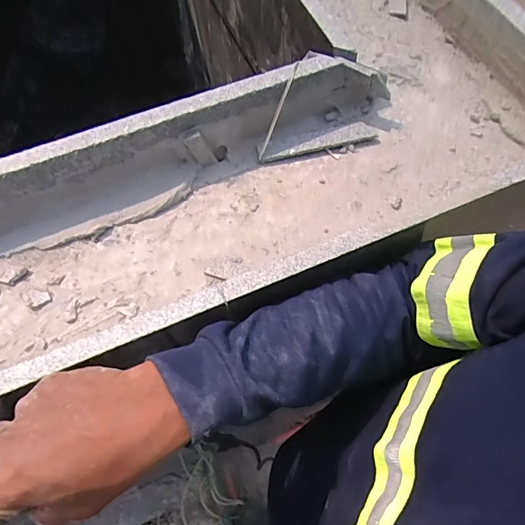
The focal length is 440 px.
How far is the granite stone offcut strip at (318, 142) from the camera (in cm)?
47.2
